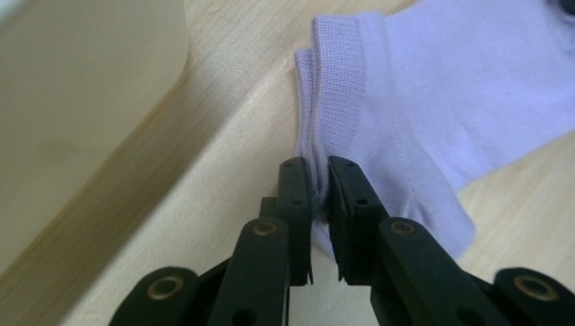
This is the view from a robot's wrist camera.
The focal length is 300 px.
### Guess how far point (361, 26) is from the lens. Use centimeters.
10.8

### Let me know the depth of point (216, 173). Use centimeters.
11.3

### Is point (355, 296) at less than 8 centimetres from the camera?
No.

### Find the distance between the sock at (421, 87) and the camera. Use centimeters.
11.5

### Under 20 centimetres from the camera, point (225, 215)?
Yes.

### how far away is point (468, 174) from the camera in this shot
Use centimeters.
12.1

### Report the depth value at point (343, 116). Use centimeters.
10.4

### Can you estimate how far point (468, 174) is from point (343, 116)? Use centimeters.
6.1

